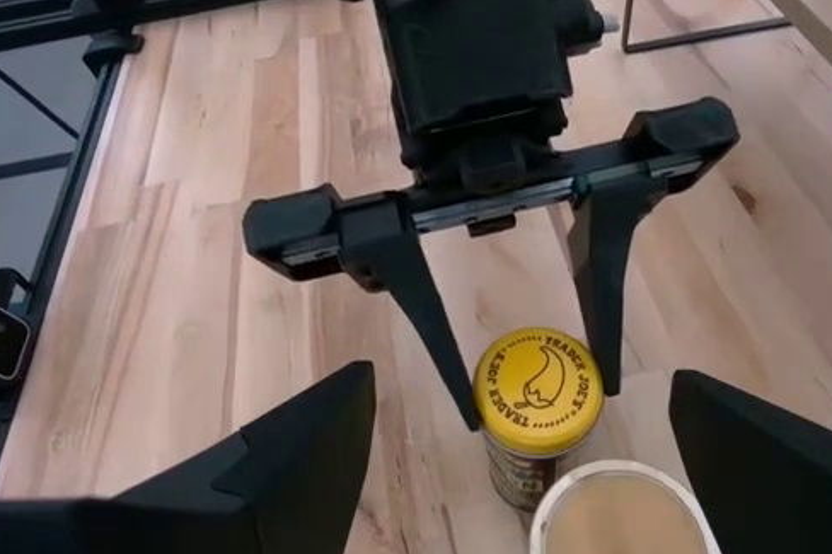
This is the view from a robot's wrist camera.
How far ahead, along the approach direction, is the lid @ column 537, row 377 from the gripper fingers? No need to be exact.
About 85 millimeters
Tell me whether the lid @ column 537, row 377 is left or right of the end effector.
Right
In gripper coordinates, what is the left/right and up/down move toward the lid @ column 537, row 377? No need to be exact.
Right: 13 millimeters / down: 44 millimeters
